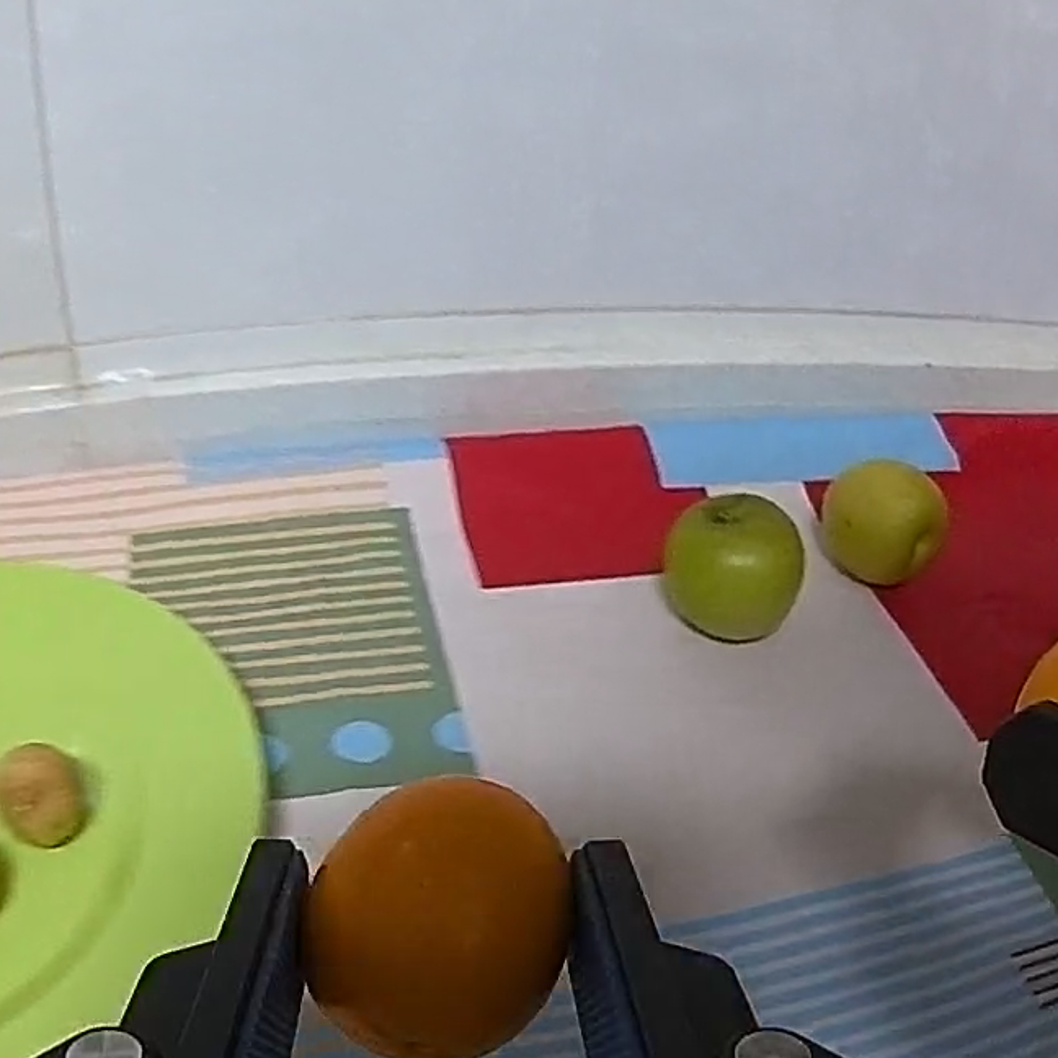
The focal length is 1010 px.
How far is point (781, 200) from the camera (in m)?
0.390
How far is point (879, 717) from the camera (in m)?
0.312
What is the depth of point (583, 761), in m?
0.296
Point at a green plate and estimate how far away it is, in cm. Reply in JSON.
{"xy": [80, 663], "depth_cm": 30.4}
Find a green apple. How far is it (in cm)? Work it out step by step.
Location: (733, 554)
Edges: (733, 493), (733, 640)
Apparent size = 640 - 493 = 147 px
Real size ≈ 5.0 cm
Depth = focal length · real size / apparent size = 1010 · 5.0 / 147 = 34.4 cm
